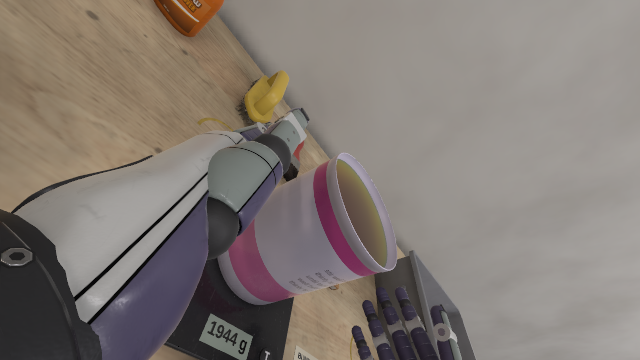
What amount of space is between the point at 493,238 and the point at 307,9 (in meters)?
0.95

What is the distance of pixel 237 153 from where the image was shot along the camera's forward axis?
3.73 inches

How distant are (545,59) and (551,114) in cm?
14.7

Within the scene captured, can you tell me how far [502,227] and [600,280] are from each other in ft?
1.81

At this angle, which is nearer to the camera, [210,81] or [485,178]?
[210,81]

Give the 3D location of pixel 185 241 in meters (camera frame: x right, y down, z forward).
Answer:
(-0.033, 0.015, 0.061)

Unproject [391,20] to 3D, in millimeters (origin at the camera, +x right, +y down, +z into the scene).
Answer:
(153, -341, 526)

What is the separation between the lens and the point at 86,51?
270 millimetres

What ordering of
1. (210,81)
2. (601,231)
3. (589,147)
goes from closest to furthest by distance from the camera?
(210,81) → (589,147) → (601,231)

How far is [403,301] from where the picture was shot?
29.0 centimetres

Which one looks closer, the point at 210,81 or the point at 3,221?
the point at 3,221

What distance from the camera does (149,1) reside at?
0.39 metres

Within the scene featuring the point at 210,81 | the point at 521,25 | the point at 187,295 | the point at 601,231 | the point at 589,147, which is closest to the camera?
the point at 187,295

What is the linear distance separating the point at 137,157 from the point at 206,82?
0.21 m

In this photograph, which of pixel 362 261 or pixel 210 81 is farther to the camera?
pixel 210 81

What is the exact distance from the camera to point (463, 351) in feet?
2.42

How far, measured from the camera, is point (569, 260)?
0.93 meters

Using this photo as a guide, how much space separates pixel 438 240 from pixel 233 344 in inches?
34.29

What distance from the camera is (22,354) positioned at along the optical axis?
0.03m

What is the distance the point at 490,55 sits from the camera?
1.796 feet

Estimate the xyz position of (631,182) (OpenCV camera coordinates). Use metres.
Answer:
(0.893, 0.007, 0.704)

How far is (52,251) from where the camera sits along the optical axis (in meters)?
0.04

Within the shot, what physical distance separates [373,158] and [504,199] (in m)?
0.45
